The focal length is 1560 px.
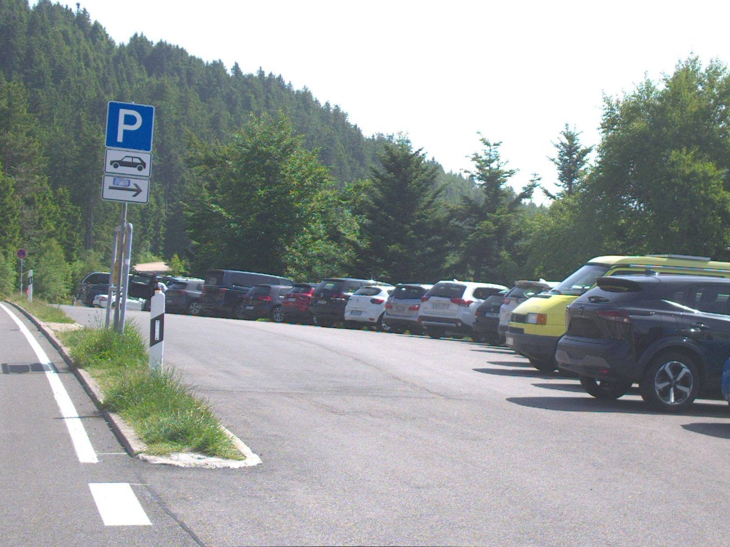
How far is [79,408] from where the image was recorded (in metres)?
14.9

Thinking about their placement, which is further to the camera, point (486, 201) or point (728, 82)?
point (486, 201)

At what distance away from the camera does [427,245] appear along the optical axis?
63.8m

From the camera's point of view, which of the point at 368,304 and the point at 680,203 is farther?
the point at 368,304

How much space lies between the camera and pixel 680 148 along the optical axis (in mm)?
45842

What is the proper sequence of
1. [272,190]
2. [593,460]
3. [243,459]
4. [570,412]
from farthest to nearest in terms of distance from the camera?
[272,190], [570,412], [593,460], [243,459]

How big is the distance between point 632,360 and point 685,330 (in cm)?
75

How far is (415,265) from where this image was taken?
63.4 metres

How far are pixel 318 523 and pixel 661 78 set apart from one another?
130ft

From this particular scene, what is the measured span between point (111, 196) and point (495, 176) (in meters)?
46.3

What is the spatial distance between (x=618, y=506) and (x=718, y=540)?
1.27 metres

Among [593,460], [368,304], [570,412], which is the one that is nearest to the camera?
[593,460]

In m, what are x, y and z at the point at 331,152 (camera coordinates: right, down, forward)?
(-1.56, -5.68, 73.79)

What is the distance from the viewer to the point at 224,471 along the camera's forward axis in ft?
35.6

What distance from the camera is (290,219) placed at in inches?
2834

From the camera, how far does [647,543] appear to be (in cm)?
897

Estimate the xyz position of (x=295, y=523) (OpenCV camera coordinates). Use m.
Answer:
(-0.40, 1.43, 9.00)

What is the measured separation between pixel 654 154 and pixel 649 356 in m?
28.8

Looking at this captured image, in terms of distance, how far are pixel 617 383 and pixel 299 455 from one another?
7085mm

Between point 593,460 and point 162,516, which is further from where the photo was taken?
point 593,460

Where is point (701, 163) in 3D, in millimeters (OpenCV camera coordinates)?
(9506, -3091, 44282)

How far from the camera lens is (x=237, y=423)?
1435 centimetres

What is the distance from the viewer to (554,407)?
18.2m
